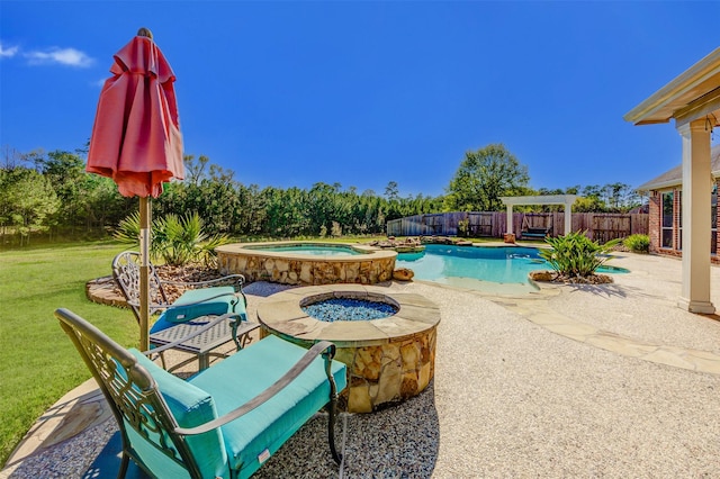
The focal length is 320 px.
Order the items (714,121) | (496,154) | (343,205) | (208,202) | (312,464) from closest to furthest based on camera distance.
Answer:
(312,464) → (714,121) → (208,202) → (343,205) → (496,154)

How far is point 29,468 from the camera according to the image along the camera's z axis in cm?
179

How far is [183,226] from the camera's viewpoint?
835 cm

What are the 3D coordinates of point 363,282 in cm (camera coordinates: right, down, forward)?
(8, 92, 673)

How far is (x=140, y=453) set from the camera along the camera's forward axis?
4.90ft

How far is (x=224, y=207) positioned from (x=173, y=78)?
1706 centimetres

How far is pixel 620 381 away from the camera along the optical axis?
2.80m

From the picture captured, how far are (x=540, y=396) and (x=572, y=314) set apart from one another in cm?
282

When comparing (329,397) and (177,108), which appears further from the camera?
(177,108)

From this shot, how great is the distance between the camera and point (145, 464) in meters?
1.47

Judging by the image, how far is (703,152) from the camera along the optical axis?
462 centimetres

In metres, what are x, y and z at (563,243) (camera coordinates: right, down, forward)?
(4.76, 0.09, 7.42)

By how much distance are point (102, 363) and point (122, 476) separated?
0.68 meters

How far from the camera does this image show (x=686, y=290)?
4832 mm

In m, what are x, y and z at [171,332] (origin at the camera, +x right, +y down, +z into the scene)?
(-1.69, 0.83, 2.84)

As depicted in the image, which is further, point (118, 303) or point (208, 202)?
point (208, 202)

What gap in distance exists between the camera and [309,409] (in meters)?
1.74

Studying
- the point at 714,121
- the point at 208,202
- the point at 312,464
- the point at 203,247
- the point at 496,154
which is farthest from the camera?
the point at 496,154

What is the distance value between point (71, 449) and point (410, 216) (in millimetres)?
22483

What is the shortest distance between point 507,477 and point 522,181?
28.8m

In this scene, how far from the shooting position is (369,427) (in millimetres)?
2180

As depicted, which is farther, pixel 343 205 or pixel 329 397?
pixel 343 205

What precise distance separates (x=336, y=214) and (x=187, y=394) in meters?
19.5
